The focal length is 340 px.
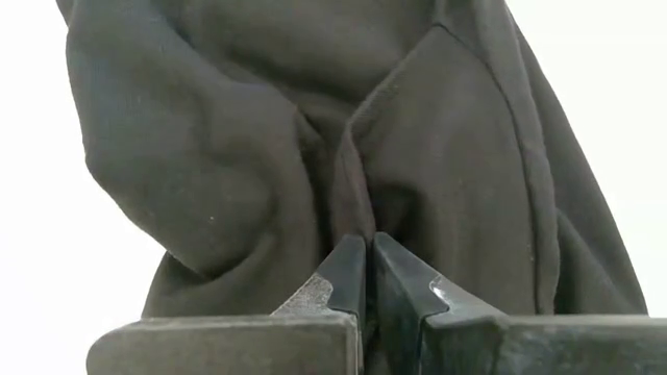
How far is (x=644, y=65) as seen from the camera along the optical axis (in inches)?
6.42

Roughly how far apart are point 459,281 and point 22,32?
0.215 meters

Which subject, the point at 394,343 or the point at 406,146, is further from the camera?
the point at 406,146

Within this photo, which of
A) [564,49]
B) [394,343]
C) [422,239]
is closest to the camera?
[394,343]

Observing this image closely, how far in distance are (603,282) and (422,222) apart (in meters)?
0.076

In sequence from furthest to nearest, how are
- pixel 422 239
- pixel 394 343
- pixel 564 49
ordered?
pixel 564 49 > pixel 422 239 > pixel 394 343

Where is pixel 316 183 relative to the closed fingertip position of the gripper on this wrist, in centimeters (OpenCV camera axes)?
(-1.8, -2.1, 1.5)

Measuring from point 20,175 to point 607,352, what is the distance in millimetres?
206

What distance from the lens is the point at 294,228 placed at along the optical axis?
0.119 meters

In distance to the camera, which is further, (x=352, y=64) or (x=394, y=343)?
(x=352, y=64)

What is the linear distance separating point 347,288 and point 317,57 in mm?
91

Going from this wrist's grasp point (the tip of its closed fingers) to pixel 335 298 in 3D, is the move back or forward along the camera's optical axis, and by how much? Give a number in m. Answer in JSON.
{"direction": "back", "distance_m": 0.045}

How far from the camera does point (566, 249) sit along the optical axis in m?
0.128

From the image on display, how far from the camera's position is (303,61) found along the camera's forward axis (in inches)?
5.00

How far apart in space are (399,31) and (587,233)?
10.9 centimetres

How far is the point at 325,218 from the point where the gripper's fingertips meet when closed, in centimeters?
2.2

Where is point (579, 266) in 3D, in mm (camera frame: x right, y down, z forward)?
(92, 29, 127)

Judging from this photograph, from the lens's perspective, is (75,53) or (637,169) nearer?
(75,53)

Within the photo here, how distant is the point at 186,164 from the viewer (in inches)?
4.60

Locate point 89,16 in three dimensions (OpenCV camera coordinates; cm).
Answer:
(-8.8, -6.2, 11.9)

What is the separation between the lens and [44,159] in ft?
0.492

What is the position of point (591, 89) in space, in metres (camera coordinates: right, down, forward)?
(0.124, -0.049, 0.162)

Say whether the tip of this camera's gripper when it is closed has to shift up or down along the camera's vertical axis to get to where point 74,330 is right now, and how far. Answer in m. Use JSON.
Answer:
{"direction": "down", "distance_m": 0.044}

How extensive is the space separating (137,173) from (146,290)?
2.54 inches

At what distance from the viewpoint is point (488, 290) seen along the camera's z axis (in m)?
0.117

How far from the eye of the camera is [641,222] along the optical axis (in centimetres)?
16.2

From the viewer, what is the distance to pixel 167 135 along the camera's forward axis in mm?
117
